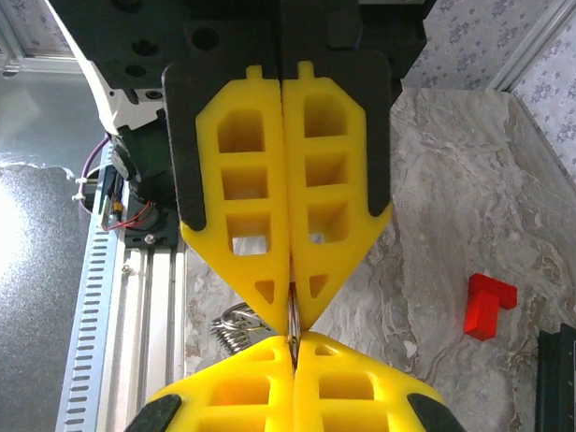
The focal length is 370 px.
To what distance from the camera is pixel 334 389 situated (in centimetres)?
7.3

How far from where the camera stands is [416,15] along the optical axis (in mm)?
110

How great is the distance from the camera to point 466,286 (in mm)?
546

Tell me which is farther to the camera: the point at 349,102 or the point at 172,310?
the point at 172,310

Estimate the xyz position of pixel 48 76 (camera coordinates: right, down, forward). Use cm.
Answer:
(-42.3, -24.7, 63.9)

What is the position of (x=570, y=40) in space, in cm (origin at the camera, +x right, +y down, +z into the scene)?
(56.4, -35.0, 72.0)

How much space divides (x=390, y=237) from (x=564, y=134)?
18.95 inches

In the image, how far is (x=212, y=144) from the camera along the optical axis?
0.083 meters

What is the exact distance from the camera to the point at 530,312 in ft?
1.772

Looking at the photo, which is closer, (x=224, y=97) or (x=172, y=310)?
(x=224, y=97)

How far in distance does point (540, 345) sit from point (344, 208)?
57.1 cm

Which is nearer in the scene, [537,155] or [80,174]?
[80,174]

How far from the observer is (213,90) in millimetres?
81

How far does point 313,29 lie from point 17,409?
1.612 feet

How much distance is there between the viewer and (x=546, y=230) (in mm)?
630

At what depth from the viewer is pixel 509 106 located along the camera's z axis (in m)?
0.802

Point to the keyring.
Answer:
[234, 325]

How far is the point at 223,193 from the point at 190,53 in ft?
0.110
